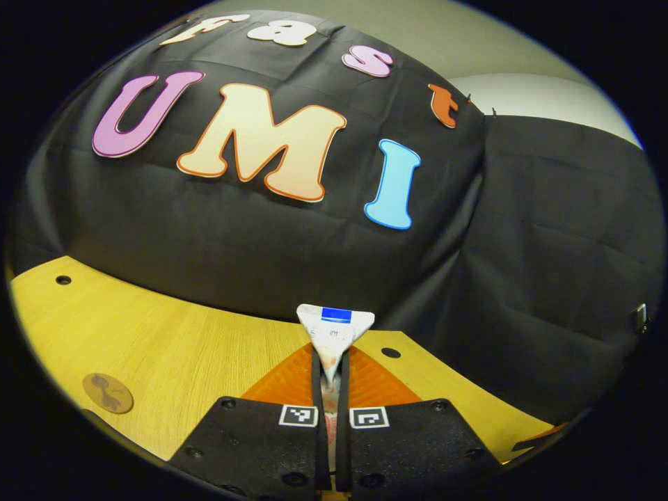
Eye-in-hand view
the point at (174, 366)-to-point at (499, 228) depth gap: 18.0 inches
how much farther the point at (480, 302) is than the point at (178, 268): 9.6 inches
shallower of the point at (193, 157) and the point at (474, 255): The point at (193, 157)
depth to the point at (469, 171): 29.7 inches
